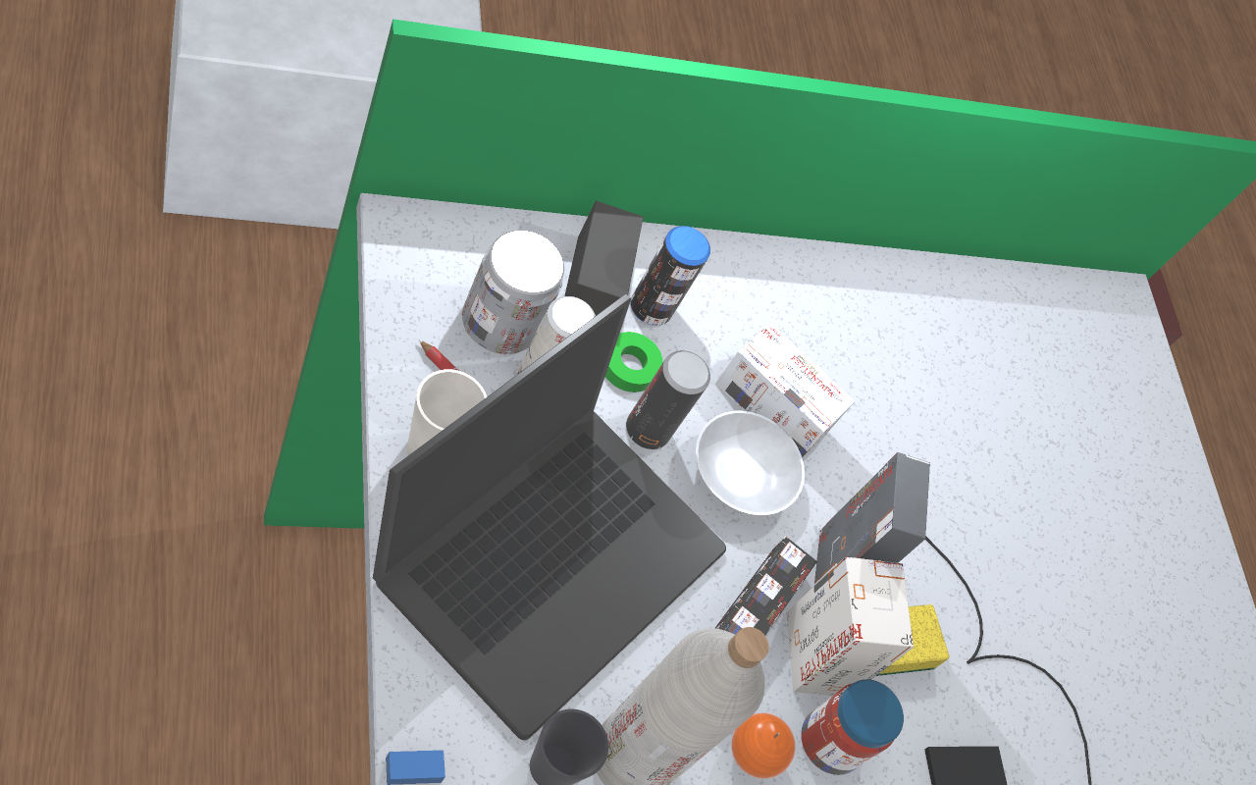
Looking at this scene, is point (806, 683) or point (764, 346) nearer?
point (806, 683)

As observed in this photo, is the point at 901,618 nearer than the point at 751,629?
No

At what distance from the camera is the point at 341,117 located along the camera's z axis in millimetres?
2522

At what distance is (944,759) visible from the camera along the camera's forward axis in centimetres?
158.2

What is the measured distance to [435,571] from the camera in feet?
4.929

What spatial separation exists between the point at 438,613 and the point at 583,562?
0.167 m

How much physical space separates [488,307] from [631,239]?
0.206m

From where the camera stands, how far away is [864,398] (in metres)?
1.802

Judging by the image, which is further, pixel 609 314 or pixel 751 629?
pixel 609 314

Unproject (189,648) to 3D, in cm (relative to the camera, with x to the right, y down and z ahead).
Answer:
(-67.9, 39.6, 232.4)

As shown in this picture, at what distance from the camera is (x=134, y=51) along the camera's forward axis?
2.855 m

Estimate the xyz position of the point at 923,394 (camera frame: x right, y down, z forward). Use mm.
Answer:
(362, 3, 1834)

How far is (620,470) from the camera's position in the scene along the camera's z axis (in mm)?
1629

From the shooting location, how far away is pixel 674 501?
5.355 feet

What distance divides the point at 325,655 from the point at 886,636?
3.903 ft

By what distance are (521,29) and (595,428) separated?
176.2 centimetres

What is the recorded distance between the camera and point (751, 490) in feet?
5.514
